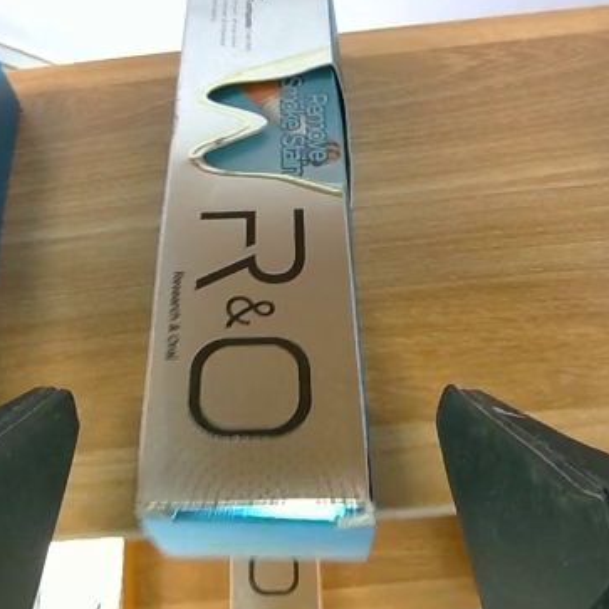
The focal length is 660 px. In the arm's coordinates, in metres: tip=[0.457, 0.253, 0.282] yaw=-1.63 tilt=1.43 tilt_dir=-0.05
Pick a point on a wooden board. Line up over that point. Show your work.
Wooden board: pixel (566, 254)
Going straight down, the gripper lands at: (245, 394)
Offset right in the image ≈ 0.094 m
Offset up in the image ≈ 0.057 m
Image right, in the arm's axes = (cos(yaw), sin(yaw)) = (cos(-1.63), sin(-1.63)) = (-0.059, -0.998)
Image up, in the arm's axes = (-sin(yaw), cos(yaw)) = (0.998, -0.059)
Move = offset right × image right + offset up × image up = 0.094 × (-0.059, -0.998) + 0.057 × (0.998, -0.059) = (0.051, -0.097) m
New position = tip + move = (0.457, 0.253) + (0.051, -0.097) = (0.508, 0.156) m
Length of the move = √(0.051² + (-0.097)²) = 0.110 m
Lined up to begin with (within 0.02 m)? 0.110 ≥ 0.02, so no
